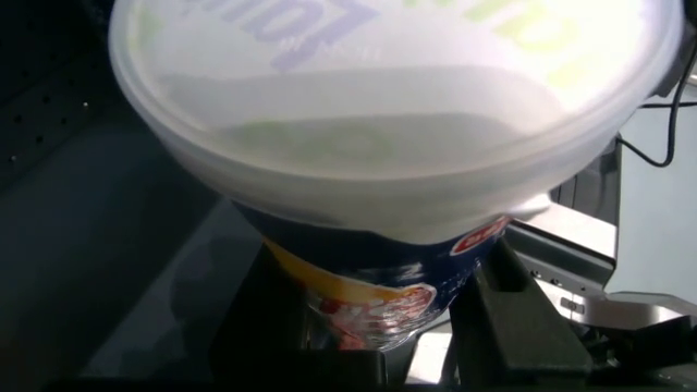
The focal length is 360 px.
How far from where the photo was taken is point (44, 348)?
227 millimetres

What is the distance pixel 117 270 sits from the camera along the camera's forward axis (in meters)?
0.26

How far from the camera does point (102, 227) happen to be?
10.85 inches

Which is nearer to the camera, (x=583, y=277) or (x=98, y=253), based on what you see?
(x=98, y=253)

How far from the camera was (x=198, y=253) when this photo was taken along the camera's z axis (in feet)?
0.88

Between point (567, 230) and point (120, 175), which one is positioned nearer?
point (120, 175)

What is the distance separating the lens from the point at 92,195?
0.29m

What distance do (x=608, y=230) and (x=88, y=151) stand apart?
59.4 centimetres

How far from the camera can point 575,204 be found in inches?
19.26

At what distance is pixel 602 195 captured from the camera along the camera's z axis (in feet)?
1.64

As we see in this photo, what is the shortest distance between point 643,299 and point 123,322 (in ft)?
1.72

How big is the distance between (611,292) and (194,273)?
483 mm

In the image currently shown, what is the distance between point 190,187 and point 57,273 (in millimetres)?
107

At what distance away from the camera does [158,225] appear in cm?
27.9

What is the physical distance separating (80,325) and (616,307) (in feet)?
1.74

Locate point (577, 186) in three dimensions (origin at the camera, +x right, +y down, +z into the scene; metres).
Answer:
(0.323, -0.020, 0.504)

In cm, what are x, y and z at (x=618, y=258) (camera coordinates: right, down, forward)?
(34.9, 7.4, 46.2)

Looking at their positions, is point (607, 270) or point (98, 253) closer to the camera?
point (98, 253)

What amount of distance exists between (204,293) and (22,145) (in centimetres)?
19.4

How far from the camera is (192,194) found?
0.972 feet

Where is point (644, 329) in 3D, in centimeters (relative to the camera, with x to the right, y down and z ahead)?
(32.3, 14.0, 39.0)
